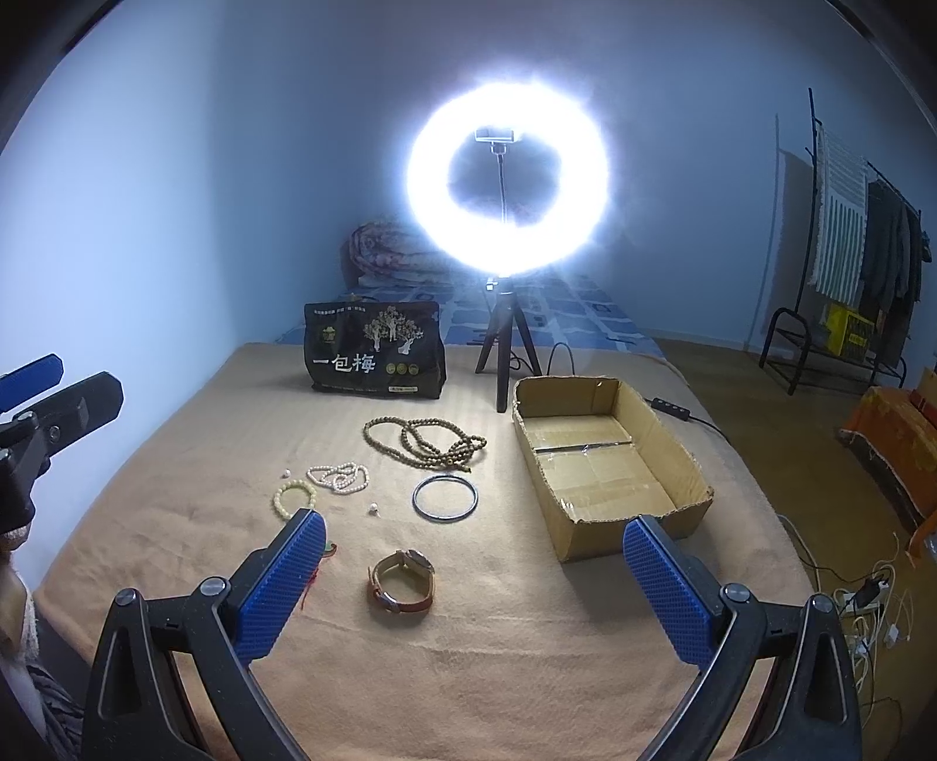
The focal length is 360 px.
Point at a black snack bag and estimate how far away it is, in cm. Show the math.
Pixel: (362, 347)
Endpoints: (374, 395), (376, 302)
Size in the image = sqrt((376 - 374)^2 + (395 - 302)^2) = 93 px
Real size ≈ 15.1 cm
Depth = focal length * real size / size in the image = 360 * 15.1 / 93 = 58.5 cm
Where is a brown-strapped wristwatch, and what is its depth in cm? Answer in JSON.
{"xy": [414, 561], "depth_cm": 30.0}
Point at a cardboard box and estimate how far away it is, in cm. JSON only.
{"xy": [603, 463], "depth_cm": 43.2}
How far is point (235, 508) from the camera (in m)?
0.36
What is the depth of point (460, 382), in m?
0.62
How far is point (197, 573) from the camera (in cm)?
27.2
